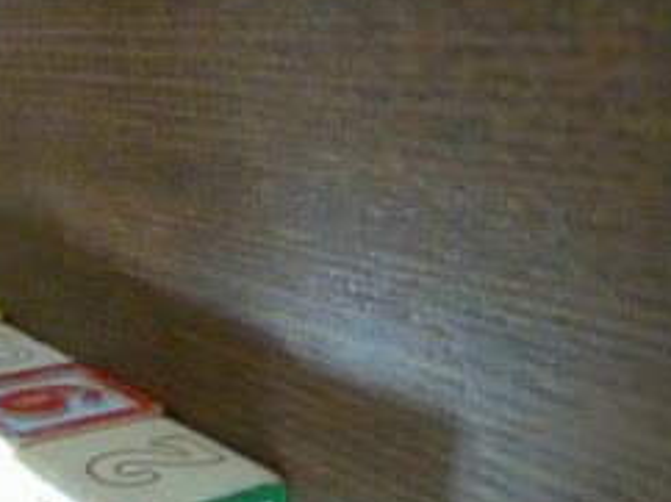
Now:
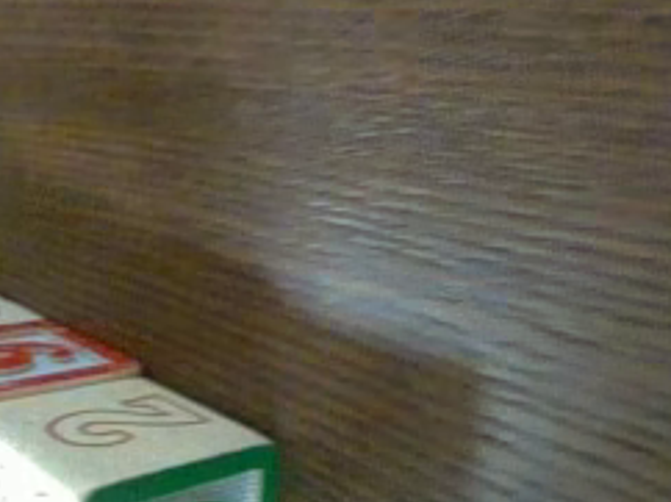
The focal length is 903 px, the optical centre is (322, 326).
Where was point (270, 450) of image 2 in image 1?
[280, 487]
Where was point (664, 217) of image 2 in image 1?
[631, 297]
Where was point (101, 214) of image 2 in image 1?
[134, 273]
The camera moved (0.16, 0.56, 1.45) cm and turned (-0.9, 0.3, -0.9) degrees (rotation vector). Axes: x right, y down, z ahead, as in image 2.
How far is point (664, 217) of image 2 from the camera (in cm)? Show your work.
In image 1: (631, 297)
Lens distortion: small
With the camera's turn undone = (631, 297) rotated by (0.9, -0.3, 0.9) degrees = (626, 288)
Disparity in y = 288 − 217 = 71 px
Pixels from centre = 288 − 326 = -38 px
Depth = (focal length × move down − pixels from centre × move ahead) / disparity = (903 × 0.56 − (-38) × 1.45) / 71 = (505.68 − (-55.1)) / 71 = 560.78 / 71 = 7.9 cm
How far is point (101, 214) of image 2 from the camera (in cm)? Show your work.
In image 1: (134, 273)
Lens distortion: small
With the camera's turn undone = (134, 273) rotated by (0.9, -0.3, 0.9) degrees = (130, 256)
Disparity in y = 256 − 214 = 42 px
Pixels from centre = 256 − 326 = -70 px
Depth = (focal length × move down − pixels from centre × move ahead) / disparity = (903 × 0.56 − (-70) × 1.45) / 42 = (505.68 − (-101.5)) / 42 = 607.18 / 42 = 14.5 cm
